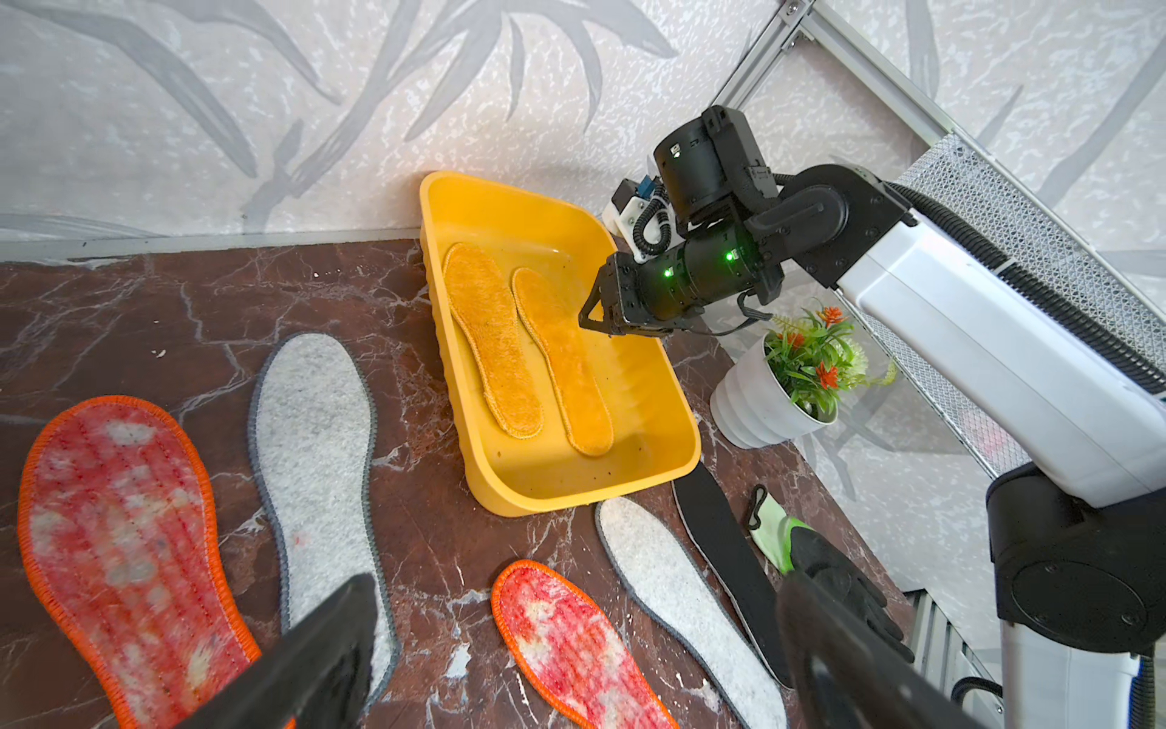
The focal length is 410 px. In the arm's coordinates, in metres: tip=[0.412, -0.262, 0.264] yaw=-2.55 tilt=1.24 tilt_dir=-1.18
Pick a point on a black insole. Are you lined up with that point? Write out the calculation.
Black insole: at (706, 512)
Going straight down, the gripper lands at: (391, 687)
Error right in the image ≈ 0.298 m
Error up in the image ≈ 0.161 m
Image right, in the arm's axes = (cos(yaw), sin(yaw)) = (cos(-2.55), sin(-2.55)) = (-0.830, -0.558)
Image up, in the arm's axes = (-sin(yaw), cos(yaw)) = (0.558, -0.830)
Move = error right × image right + error up × image up = 0.298 × (-0.830, -0.558) + 0.161 × (0.558, -0.830) = (-0.158, -0.300) m
Goal = tip + move = (0.412, -0.262) + (-0.158, -0.300) = (0.254, -0.562) m
Distance to move = √((-0.158)² + (-0.300)²) = 0.339 m
Lined up (within 0.02 m)? 0.339 ≥ 0.02, so no
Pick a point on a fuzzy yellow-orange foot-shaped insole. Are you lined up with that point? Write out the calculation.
Fuzzy yellow-orange foot-shaped insole: at (548, 320)
Going straight down, the gripper lands at: (391, 687)
Error right in the image ≈ 0.081 m
Error up in the image ≈ 0.334 m
Image right, in the arm's axes = (cos(yaw), sin(yaw)) = (cos(-2.55), sin(-2.55)) = (-0.830, -0.558)
Image up, in the arm's axes = (-sin(yaw), cos(yaw)) = (0.558, -0.830)
Move = error right × image right + error up × image up = 0.081 × (-0.830, -0.558) + 0.334 × (0.558, -0.830) = (0.119, -0.322) m
Goal = tip + move = (0.412, -0.262) + (0.119, -0.322) = (0.531, -0.584) m
Distance to move = √(0.119² + (-0.322)²) = 0.343 m
Lined up (within 0.02 m)? 0.343 ≥ 0.02, so no
